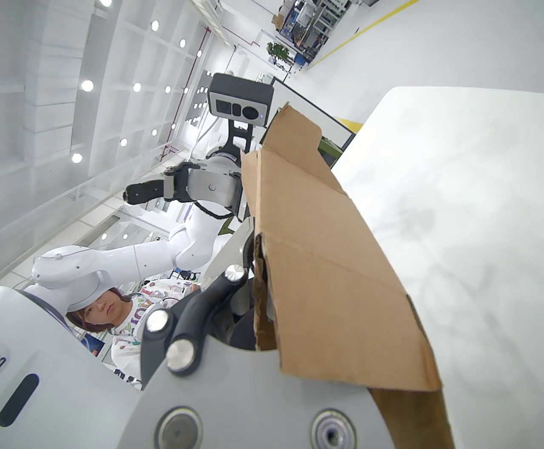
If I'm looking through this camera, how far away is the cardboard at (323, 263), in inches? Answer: about 2.8 in
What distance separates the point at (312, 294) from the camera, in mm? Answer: about 61 mm
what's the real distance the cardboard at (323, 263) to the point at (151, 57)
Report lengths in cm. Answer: about 650.9 cm
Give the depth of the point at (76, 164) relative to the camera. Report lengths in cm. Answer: about 420.4 cm
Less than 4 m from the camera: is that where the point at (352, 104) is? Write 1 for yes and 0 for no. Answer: 1
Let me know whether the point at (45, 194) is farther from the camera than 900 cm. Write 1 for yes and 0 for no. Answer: 0
